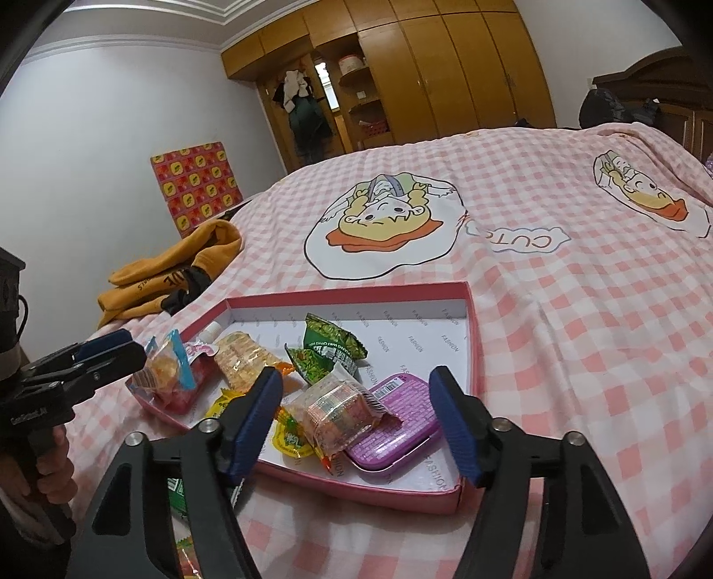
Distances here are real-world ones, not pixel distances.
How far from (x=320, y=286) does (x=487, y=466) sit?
0.968ft

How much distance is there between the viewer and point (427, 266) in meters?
0.30

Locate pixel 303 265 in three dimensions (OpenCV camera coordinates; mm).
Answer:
(-77, -35, 393)

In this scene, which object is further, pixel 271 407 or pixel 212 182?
pixel 212 182

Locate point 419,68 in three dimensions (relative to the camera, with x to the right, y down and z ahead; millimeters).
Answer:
(567, -2017, 1854)

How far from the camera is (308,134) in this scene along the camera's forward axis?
2625mm

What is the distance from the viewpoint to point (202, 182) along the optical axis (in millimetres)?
1972

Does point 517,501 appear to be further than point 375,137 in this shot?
No

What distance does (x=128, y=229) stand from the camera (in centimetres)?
131.0

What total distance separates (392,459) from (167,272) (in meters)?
0.59

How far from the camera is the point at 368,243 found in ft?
1.29

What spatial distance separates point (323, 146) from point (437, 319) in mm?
3121

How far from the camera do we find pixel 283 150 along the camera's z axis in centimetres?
313.0

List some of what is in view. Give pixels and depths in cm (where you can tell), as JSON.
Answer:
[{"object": "purple tin", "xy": [412, 415], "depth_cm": 12.7}, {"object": "pink tray", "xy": [472, 338]}]

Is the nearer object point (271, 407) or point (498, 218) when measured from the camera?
point (271, 407)

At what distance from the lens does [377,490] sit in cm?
8.2

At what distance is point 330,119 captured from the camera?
2608 millimetres

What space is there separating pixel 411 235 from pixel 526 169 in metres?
0.30
